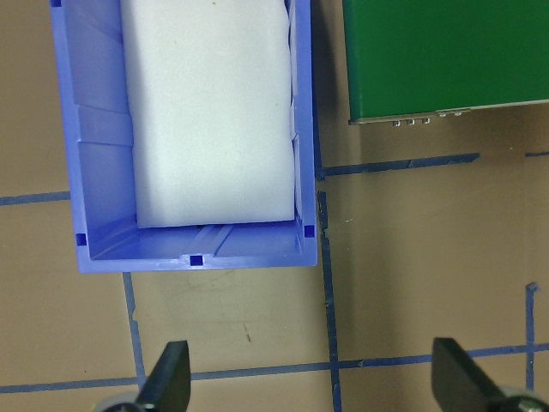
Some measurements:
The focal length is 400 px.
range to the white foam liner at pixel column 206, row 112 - 16.5 inches
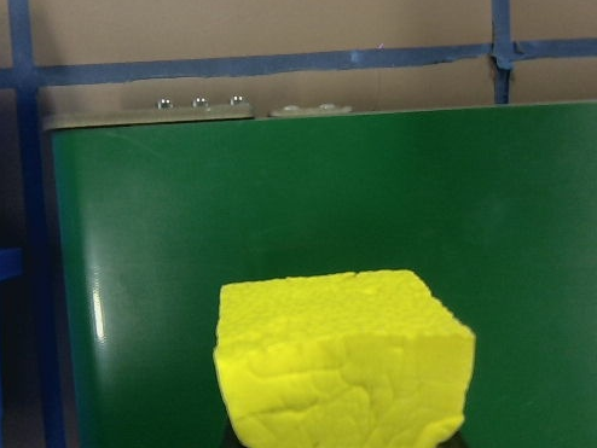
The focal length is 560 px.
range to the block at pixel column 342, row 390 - 5.0 inches
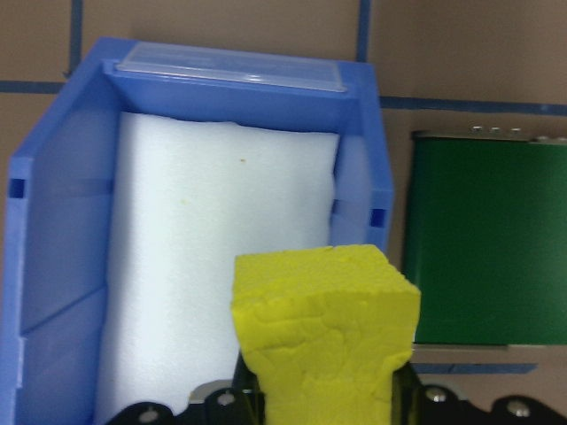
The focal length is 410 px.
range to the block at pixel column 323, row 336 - 5.0 inches
